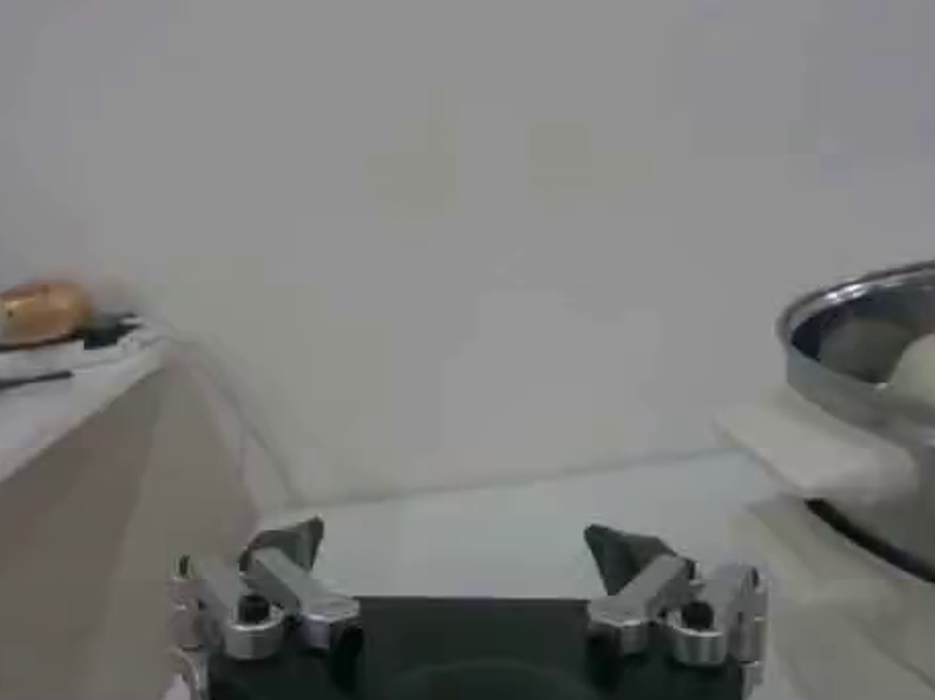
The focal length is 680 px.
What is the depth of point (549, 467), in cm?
70.6
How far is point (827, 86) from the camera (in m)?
0.58
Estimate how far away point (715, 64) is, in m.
0.58
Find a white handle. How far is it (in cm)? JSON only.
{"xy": [839, 463], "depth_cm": 26.6}
